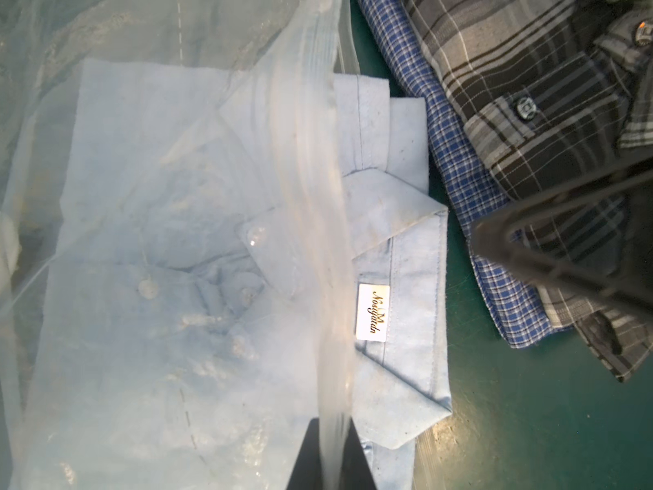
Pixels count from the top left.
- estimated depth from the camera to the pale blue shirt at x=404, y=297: 0.169 metres
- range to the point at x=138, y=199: 0.164 metres
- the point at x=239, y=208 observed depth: 0.166 metres
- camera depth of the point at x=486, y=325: 0.185 metres
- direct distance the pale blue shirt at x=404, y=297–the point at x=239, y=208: 0.113 metres
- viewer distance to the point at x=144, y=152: 0.167 metres
